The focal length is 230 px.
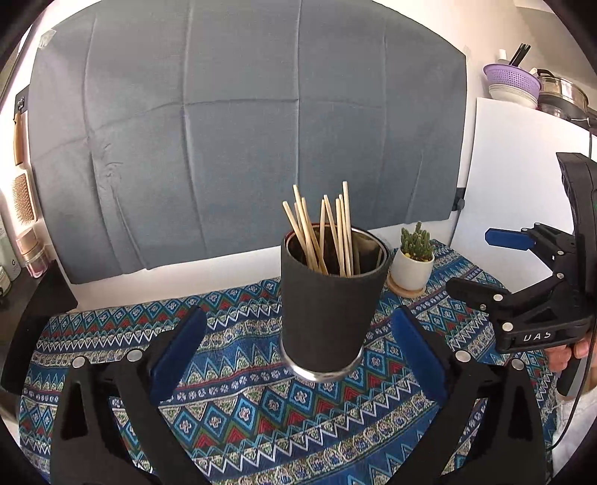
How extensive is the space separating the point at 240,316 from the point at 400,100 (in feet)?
1.89

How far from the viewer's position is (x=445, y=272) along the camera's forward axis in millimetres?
451

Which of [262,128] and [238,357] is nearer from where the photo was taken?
[238,357]

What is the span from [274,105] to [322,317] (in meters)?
0.36

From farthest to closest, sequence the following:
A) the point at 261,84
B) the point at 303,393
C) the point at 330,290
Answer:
the point at 261,84 > the point at 303,393 > the point at 330,290

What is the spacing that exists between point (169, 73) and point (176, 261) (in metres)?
0.37

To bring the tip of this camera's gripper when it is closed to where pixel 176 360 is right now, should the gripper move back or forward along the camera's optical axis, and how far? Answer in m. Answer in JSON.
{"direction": "back", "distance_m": 0.058}

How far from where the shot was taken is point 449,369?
0.06 metres

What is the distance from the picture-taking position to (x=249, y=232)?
47.0 cm

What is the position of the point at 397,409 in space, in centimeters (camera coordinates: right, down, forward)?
(12.2, 20.0, 20.6)

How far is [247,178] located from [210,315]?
253mm

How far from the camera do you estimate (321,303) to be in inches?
7.58

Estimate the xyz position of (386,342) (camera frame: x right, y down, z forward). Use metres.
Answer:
(0.131, 0.145, 0.299)

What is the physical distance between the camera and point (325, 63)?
1.134 feet

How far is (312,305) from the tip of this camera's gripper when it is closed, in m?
0.07

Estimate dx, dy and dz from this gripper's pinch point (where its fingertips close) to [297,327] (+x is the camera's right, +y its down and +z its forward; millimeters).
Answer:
(0, 51, 95)

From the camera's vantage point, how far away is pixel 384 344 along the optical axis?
0.966ft

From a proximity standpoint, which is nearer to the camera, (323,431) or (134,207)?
(323,431)

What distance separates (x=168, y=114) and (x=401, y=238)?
46.6 cm

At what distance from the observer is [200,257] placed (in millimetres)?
456

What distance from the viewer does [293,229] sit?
0.771ft

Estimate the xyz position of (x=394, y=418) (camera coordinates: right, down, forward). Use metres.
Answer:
(0.114, 0.206, 0.195)

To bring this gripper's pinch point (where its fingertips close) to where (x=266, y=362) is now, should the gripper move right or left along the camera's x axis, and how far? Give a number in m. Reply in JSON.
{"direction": "left", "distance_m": 0.040}

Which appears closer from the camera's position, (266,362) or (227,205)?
(266,362)

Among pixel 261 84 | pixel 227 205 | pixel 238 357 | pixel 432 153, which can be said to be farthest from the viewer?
pixel 432 153

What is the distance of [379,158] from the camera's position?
0.49 meters

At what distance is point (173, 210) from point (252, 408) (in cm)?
35.6
